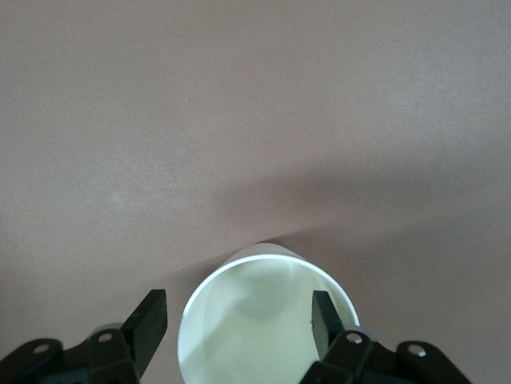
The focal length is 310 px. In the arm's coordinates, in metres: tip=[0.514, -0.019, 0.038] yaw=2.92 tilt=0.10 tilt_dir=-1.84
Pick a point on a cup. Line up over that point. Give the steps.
Cup: at (263, 337)
Where the gripper would land: (242, 289)
Offset right in the picture ≈ 0.013 m
Offset up in the picture ≈ -0.025 m
Picture right, in the arm's axes = (cos(yaw), sin(yaw)) = (cos(2.92), sin(2.92)) = (-0.976, 0.220)
Picture up, in the arm's axes = (-sin(yaw), cos(yaw)) = (-0.220, -0.976)
Move = offset right * picture right + offset up * picture up = 0.013 * (-0.976, 0.220) + (-0.025) * (-0.220, -0.976) = (-0.007, 0.027) m
New position = tip + move = (0.514, -0.019) + (-0.007, 0.027) = (0.507, 0.008) m
Distance to move = sqrt((-0.007)^2 + 0.027^2) = 0.028 m
Lined up to begin with (within 0.02 m)? 0.028 >= 0.02, so no
